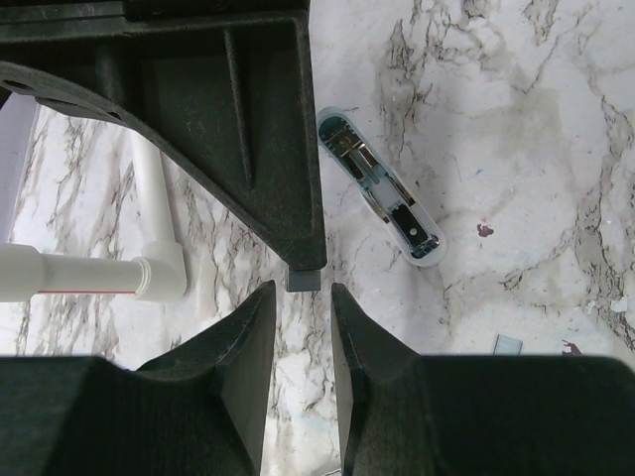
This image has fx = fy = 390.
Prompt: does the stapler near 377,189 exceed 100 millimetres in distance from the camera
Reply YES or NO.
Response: YES

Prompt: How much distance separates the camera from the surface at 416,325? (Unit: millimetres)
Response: 244 millimetres

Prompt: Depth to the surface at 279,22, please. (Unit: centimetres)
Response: 11.2 centimetres

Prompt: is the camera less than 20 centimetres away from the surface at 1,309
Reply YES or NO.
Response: NO

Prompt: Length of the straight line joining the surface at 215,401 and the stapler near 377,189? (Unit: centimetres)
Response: 20.1 centimetres

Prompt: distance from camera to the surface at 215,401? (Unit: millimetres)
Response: 65 millimetres

